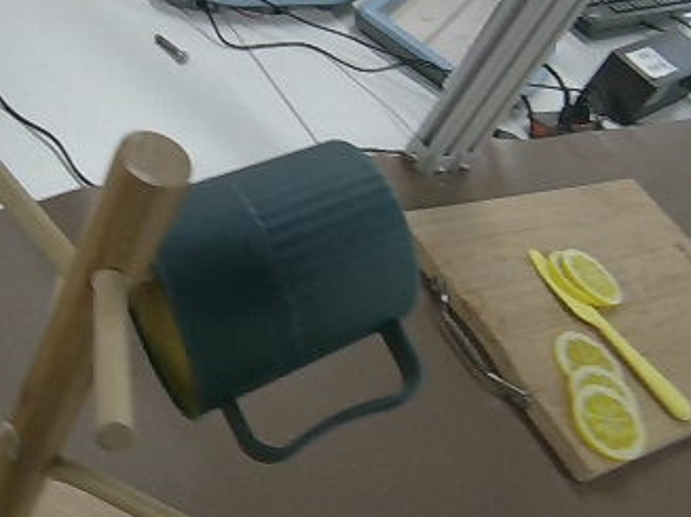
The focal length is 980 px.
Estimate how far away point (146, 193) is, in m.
0.283
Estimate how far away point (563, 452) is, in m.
0.687
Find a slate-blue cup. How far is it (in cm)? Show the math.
Location: (286, 258)
Endpoints: (152, 363), (411, 239)
Span in pixels = sqrt((411 - 152)^2 + (363 - 239)^2) = 287 px
Real span ≈ 10.4 cm
Distance from the camera = focal length * real span / span in pixels = 980 * 10.4 / 287 = 35.5 cm
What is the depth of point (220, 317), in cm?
32.7
